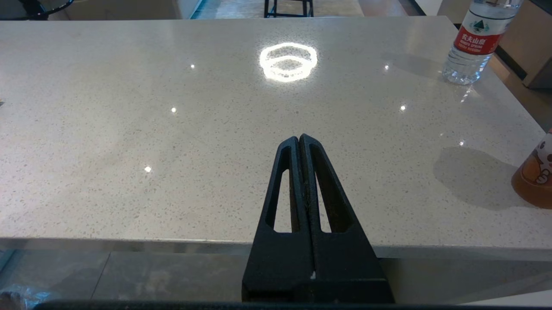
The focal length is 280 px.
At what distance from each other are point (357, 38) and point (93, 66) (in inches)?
22.89

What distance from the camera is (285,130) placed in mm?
437

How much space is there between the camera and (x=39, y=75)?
556 mm

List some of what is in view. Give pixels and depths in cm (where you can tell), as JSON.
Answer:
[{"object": "water bottle", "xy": [472, 41]}, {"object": "orange bottle", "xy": [534, 181], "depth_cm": 32.8}]

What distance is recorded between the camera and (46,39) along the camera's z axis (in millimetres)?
657

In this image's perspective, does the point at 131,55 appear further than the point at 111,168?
Yes

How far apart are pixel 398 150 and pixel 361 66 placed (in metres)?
0.226

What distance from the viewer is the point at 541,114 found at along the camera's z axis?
68.87 inches

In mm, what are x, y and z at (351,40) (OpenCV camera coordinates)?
(170, -271, 621)

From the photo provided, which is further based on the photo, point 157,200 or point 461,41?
point 461,41

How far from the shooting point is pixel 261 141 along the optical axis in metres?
0.423

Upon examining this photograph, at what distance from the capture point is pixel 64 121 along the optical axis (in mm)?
464

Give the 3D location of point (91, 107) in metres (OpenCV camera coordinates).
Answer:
(-0.331, -0.092, 0.487)

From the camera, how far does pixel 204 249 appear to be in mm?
334

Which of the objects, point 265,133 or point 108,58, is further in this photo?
point 108,58

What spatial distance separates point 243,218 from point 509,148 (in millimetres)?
403

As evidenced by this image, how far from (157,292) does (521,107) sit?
1.225 metres

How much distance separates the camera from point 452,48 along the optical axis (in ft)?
1.595
